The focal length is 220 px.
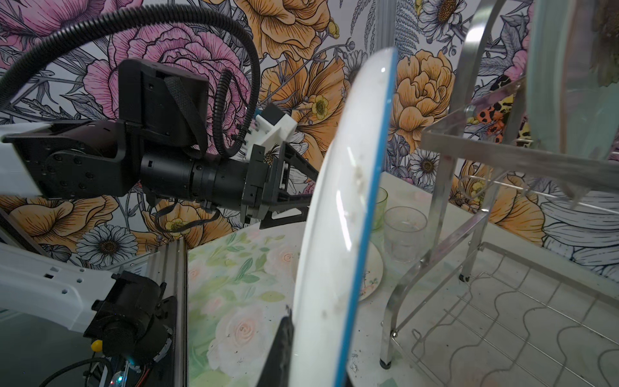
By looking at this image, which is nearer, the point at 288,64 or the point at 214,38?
the point at 214,38

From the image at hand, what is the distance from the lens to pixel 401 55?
2.092 feet

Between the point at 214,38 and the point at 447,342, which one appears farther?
the point at 214,38

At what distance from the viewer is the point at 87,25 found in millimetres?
143

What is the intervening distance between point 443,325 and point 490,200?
202 mm

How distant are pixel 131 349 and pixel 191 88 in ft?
1.134

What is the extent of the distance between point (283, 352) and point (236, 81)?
23.67 inches

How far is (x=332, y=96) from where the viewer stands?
2.192 feet

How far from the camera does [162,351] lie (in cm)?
36.8

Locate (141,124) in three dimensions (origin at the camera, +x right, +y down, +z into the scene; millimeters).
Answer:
(-153, -71, 204)

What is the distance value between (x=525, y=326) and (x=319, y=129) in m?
0.617

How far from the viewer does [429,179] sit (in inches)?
27.04

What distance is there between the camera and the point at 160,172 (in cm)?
22.0

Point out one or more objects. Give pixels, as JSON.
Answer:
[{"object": "white plate", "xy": [344, 201]}]

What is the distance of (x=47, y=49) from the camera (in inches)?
5.77

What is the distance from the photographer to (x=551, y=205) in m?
0.440

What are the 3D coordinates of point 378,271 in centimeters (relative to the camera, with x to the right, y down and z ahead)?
(15.5, 12.9, 44.9)
